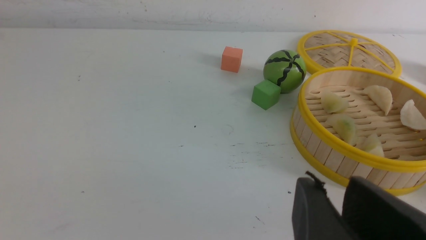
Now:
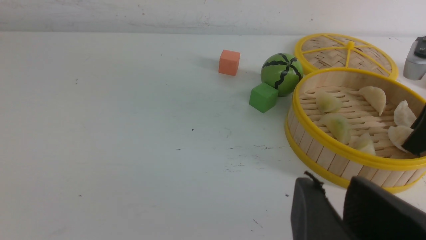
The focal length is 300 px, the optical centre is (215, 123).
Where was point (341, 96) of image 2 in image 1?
[347, 96]
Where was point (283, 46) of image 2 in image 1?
[286, 43]
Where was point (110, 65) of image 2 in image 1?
[113, 62]
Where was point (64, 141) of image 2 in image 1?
[66, 138]
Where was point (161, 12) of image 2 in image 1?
[163, 9]
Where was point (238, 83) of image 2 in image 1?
[240, 79]
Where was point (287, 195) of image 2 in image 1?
[289, 192]
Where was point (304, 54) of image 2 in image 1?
[306, 51]
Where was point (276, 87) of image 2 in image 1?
[279, 84]
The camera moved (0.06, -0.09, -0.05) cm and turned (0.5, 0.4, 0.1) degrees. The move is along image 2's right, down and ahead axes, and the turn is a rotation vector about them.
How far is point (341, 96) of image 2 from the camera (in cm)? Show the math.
Same point in image 1: (347, 96)
Lens distortion: small
Without the rotation = (347, 96) rotated by (-0.5, -0.4, -0.1) degrees = (344, 98)
Parallax in x = 344 - 341 = 3 px, too small to triangulate
Depth by eye: about 52.7 cm
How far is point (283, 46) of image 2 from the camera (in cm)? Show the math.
Same point in image 1: (286, 43)
Lens distortion: small
Without the rotation = (286, 43) rotated by (-0.5, -0.4, -0.1) degrees = (283, 46)
Parallax in x = 283 - 283 = 0 px, too small to triangulate
Depth by eye: about 72.8 cm
